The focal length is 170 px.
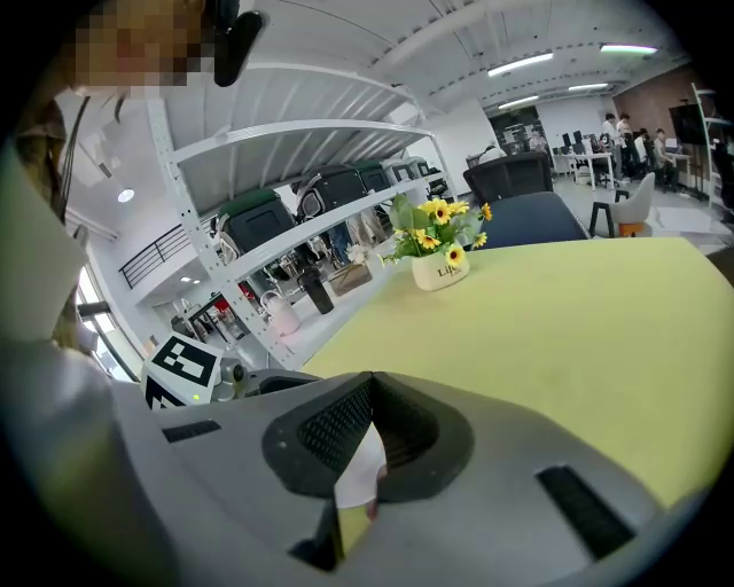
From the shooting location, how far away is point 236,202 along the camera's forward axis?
1.717 ft

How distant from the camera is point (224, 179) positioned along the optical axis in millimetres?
581

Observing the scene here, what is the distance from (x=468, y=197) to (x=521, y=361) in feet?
17.791

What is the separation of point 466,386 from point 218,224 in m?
0.844

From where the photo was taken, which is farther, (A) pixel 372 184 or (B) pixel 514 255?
(A) pixel 372 184

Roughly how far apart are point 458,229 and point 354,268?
22.97 inches

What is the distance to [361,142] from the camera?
99.9 cm

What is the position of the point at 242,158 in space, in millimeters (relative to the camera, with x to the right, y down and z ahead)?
(-553, -554, 531)

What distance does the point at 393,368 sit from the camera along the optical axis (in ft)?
0.775

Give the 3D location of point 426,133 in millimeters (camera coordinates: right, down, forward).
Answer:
(482, -1400, 1217)

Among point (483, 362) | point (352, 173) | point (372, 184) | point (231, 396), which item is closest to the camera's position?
point (231, 396)

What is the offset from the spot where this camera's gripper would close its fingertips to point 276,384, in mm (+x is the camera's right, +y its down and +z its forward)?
(-109, 64, 74)

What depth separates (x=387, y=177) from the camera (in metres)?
1.044

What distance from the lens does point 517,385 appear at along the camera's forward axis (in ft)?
0.447

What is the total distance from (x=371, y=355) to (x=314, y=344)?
40.1 centimetres

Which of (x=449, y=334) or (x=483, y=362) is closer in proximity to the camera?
(x=483, y=362)

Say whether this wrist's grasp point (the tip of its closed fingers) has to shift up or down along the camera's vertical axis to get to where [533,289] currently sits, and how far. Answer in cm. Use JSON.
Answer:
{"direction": "up", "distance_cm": 5.2}

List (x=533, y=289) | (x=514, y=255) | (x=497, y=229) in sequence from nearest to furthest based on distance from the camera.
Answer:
1. (x=533, y=289)
2. (x=514, y=255)
3. (x=497, y=229)

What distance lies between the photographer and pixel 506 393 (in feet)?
0.449

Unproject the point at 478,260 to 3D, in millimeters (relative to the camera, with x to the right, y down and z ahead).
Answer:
(251, -66, 371)

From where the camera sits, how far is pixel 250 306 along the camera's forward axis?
18.10 inches

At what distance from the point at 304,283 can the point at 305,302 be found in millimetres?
368

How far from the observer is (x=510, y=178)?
0.671 m

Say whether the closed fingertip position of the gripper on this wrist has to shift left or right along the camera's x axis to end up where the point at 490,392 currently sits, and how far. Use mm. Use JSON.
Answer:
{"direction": "right", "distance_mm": 132}

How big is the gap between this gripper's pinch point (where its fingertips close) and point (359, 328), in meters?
0.260

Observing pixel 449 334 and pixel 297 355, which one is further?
pixel 297 355

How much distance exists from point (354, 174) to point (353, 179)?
0.031 metres
